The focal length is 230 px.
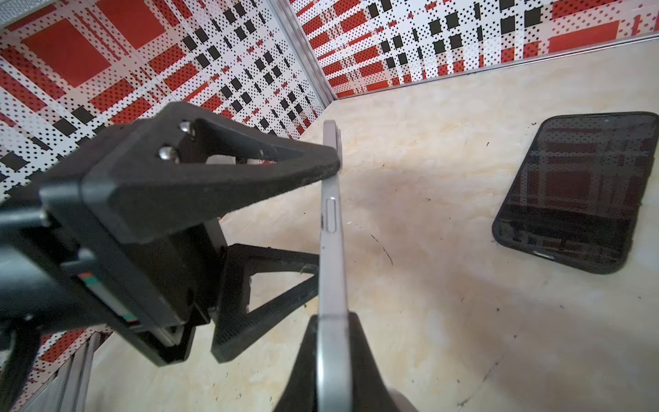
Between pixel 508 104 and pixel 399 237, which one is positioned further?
pixel 508 104

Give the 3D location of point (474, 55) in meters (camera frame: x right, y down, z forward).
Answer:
(0.261, -0.252, 0.425)

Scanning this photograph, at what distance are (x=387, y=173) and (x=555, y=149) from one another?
171mm

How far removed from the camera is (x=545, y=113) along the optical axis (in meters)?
0.258

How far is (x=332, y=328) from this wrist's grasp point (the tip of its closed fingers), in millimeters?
32

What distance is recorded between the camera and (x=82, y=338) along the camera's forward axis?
1.456 feet

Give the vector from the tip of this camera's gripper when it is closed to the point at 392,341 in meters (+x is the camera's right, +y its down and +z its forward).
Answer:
(0.049, 0.056, 0.092)

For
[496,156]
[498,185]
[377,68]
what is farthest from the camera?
[377,68]

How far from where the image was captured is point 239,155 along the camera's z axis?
4.50 inches

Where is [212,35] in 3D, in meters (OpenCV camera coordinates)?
(-0.262, -0.337, 0.500)

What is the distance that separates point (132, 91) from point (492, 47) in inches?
25.94

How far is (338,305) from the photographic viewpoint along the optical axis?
0.231 ft

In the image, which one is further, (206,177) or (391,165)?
(391,165)

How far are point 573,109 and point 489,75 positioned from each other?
0.484 ft

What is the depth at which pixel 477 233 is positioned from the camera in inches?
8.17

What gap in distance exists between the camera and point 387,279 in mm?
223

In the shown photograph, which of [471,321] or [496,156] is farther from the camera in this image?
[496,156]

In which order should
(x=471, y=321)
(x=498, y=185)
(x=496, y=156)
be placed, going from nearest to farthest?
(x=471, y=321) → (x=498, y=185) → (x=496, y=156)

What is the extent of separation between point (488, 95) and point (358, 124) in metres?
0.221

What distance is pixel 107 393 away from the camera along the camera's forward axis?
31.6cm

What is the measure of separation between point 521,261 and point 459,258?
0.042 metres

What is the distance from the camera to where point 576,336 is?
5.46 inches

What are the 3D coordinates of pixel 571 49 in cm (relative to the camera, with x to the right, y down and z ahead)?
(34.8, -20.8, 33.6)

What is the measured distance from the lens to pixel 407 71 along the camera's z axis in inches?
20.46

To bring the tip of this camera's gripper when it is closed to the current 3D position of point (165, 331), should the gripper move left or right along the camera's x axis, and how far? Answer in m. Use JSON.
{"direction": "left", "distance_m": 0.076}

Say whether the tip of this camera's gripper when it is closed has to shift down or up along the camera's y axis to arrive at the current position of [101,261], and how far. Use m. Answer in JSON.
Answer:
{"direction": "up", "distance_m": 0.033}
